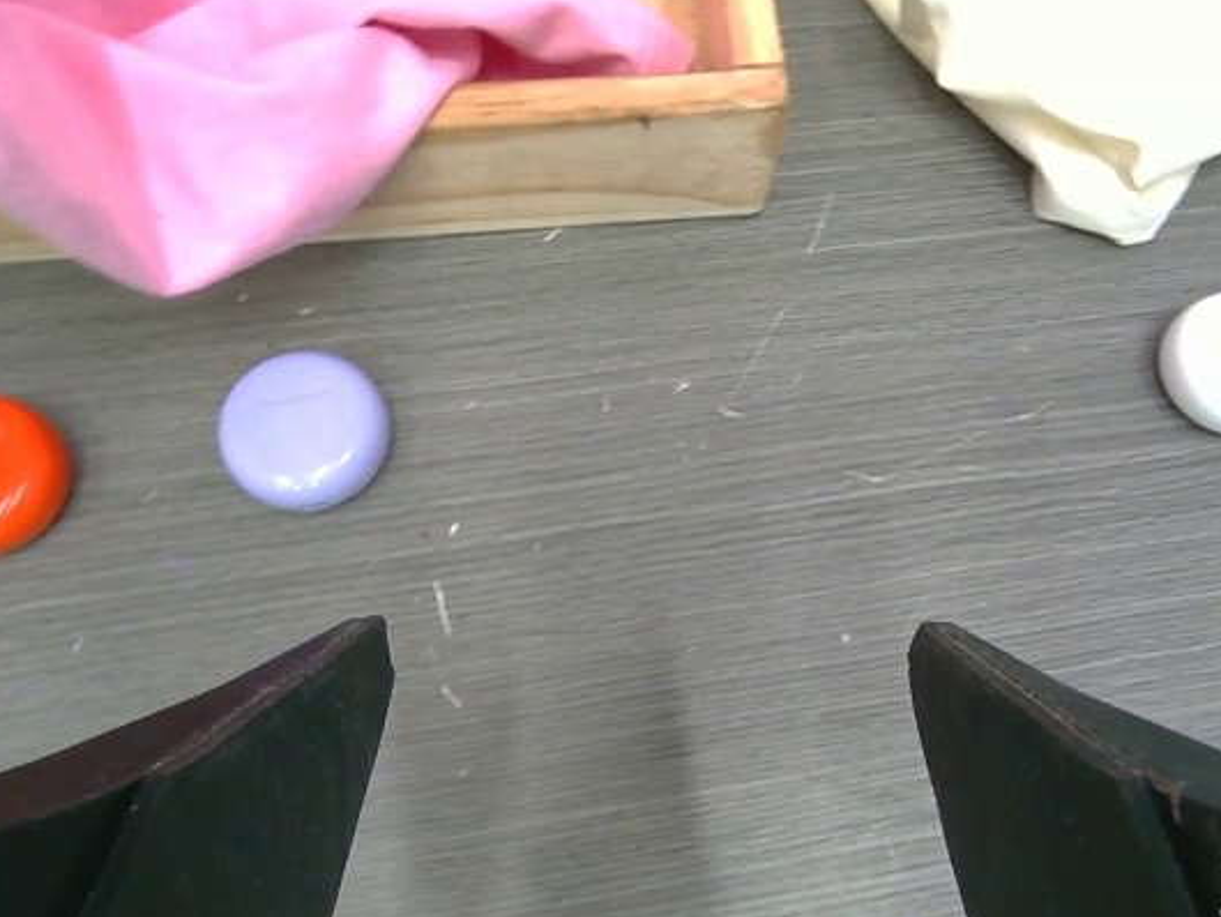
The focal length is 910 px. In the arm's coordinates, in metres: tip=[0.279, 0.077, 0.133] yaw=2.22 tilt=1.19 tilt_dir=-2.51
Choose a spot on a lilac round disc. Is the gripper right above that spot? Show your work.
Lilac round disc: at (307, 420)
Going straight down, the gripper lands at: (634, 725)
Gap right in the image: about -0.096 m
Gap up in the image: about 0.083 m
Image right, in the arm's axes = (cos(yaw), sin(yaw)) = (cos(2.22), sin(2.22)) = (-0.605, 0.797)
Image up, in the arm's axes = (-sin(yaw), cos(yaw)) = (-0.797, -0.605)
Move = gap right * image right + gap up * image up = -0.096 * (-0.605, 0.797) + 0.083 * (-0.797, -0.605) = (-0.008, -0.127) m
Goal = tip + move = (0.279, 0.077) + (-0.008, -0.127) = (0.271, -0.050) m
Length of the move = sqrt((-0.008)^2 + (-0.127)^2) = 0.127 m
Lined up (within 0.02 m)? 0.127 >= 0.02, so no
